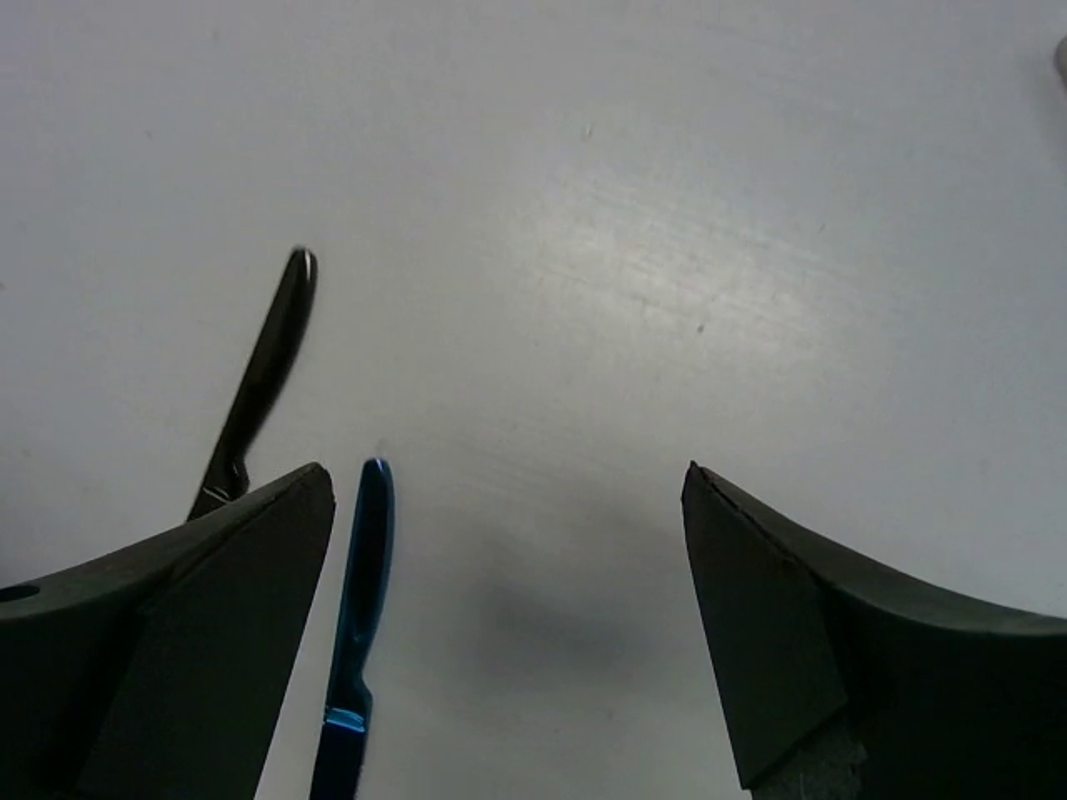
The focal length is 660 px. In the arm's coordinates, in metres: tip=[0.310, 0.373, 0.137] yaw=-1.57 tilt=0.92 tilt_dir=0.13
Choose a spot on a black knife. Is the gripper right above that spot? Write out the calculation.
Black knife: at (272, 359)
Spot straight below the gripper: (567, 458)
Error right in the picture ≈ -0.126 m
Error up in the picture ≈ 0.041 m
Picture right, in the arm's axes = (cos(yaw), sin(yaw)) = (cos(-1.57), sin(-1.57)) = (0.001, -1.000)
Picture up, in the arm's axes = (-sin(yaw), cos(yaw)) = (1.000, 0.001)
Move = error right × picture right + error up × picture up = -0.126 × (0.001, -1.000) + 0.041 × (1.000, 0.001) = (0.041, 0.126) m
Goal = tip + move = (0.310, 0.373) + (0.041, 0.126) = (0.351, 0.499) m
Distance to move = √(0.041² + 0.126²) = 0.133 m
Lined up (within 0.02 m)? 0.133 ≥ 0.02, so no
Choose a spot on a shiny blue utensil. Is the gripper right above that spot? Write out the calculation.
Shiny blue utensil: at (342, 740)
Spot straight below the gripper: (567, 458)
Error right in the picture ≈ -0.097 m
Error up in the picture ≈ -0.124 m
Picture right, in the arm's axes = (cos(yaw), sin(yaw)) = (cos(-1.57), sin(-1.57)) = (0.001, -1.000)
Picture up, in the arm's axes = (-sin(yaw), cos(yaw)) = (1.000, 0.001)
Move = error right × picture right + error up × picture up = -0.097 × (0.001, -1.000) + (-0.124) × (1.000, 0.001) = (-0.124, 0.097) m
Goal = tip + move = (0.310, 0.373) + (-0.124, 0.097) = (0.186, 0.470) m
Distance to move = √((-0.124)² + 0.097²) = 0.157 m
Lined up (within 0.02 m)? 0.157 ≥ 0.02, so no
